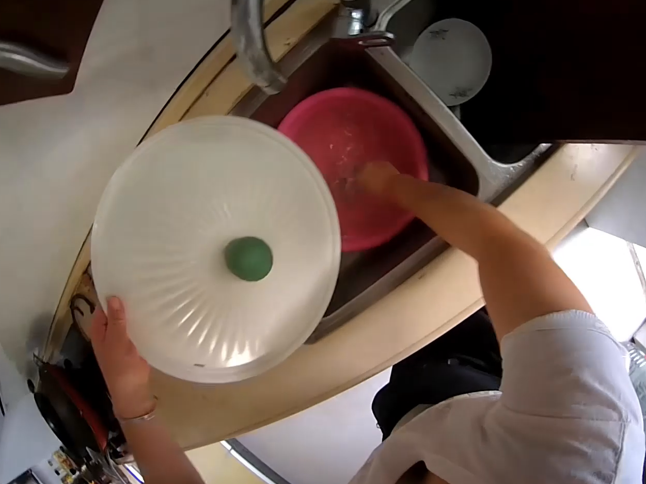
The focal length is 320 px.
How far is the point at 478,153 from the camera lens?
39.8cm

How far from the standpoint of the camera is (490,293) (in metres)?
0.256

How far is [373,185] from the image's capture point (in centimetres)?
51.7

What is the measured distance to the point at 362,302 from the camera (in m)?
0.476

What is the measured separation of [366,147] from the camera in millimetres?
562

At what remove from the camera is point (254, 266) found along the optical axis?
32.0 centimetres

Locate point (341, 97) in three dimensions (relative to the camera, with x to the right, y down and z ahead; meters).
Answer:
(0.032, -0.257, 0.526)

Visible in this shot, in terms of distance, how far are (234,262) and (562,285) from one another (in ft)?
1.014

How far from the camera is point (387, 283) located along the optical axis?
46.1cm

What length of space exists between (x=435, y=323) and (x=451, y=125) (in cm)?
28.7

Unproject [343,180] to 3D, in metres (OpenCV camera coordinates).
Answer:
(0.035, -0.104, 0.536)

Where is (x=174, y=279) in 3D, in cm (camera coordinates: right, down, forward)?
(-15.3, 4.1, 30.4)

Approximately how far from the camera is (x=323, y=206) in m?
0.442

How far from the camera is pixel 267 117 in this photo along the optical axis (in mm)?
504
